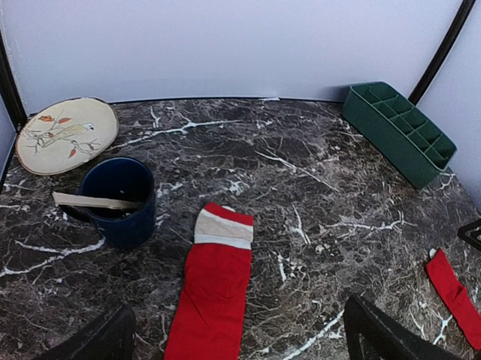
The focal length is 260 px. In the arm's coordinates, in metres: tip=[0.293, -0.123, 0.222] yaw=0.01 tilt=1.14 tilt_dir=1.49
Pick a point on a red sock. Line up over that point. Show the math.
Red sock: at (206, 330)
Going straight down, the gripper lands at: (199, 348)
Error right in the image ≈ 0.006 m
Error up in the image ≈ 0.022 m
Image right, in the arm's axes = (cos(yaw), sin(yaw)) = (cos(0.01), sin(0.01)) = (1.000, 0.010)
Image up, in the arm's axes = (-sin(yaw), cos(yaw)) = (-0.010, 1.000)
Move = error right × image right + error up × image up = 0.006 × (1.000, 0.010) + 0.022 × (-0.010, 1.000) = (0.006, 0.022) m
Goal = tip + move = (0.293, -0.123) + (0.006, 0.022) = (0.299, -0.101) m
Length of the move = √(0.006² + 0.022²) = 0.023 m
Lined up already (within 0.02 m)? 0.023 ≥ 0.02, so no
